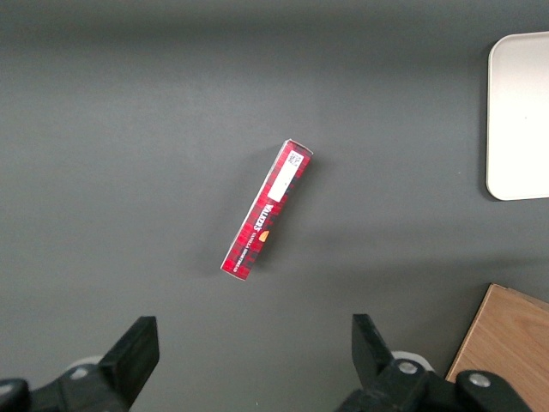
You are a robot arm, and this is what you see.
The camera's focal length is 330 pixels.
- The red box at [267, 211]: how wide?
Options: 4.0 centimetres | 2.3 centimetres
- 4.0 centimetres
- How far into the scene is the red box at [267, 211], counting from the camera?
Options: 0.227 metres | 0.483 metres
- 0.483 metres
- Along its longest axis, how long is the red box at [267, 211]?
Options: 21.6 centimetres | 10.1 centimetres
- 21.6 centimetres
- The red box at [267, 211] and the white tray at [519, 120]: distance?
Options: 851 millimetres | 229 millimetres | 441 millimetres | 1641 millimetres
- 441 millimetres
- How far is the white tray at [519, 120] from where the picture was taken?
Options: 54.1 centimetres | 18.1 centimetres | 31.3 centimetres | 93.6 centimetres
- 54.1 centimetres
